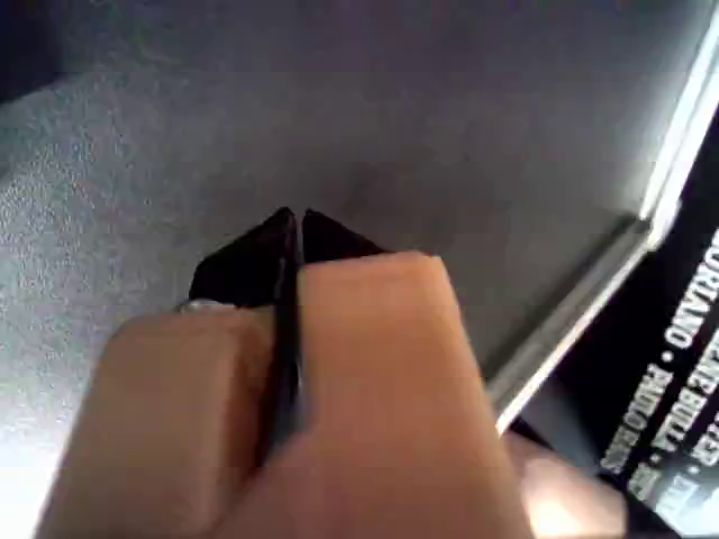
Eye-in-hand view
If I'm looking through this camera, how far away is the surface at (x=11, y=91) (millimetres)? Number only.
145

